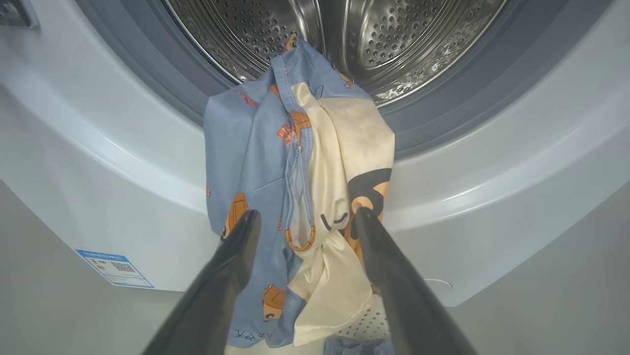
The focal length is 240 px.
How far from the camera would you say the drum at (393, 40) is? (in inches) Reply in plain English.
The camera is separated from the drum at (393, 40) by 17.0 inches.

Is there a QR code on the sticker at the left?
Yes, there is.

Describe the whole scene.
A blue and cream patterned piece of fabric with a zipper hangs at the opening of a front-loading washing machine. Two dark gripper fingers reach in from the bottom of the view. A blue and white sticker is on the machine's front, and more bluish fabric lies at the bottom edge.

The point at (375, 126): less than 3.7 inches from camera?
no

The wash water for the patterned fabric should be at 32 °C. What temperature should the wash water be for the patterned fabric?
The wash water should be at 32 °C.

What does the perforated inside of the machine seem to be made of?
It seems to be made of shiny metal, probably stainless steel.

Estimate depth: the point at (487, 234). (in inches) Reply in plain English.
As far as I can tell, the point at (487, 234) is 10.1 inches from the camera.

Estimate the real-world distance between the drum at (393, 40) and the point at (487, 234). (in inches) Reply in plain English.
The vector from the drum at (393, 40) to the point at (487, 234) has a length of 13.9 inches.

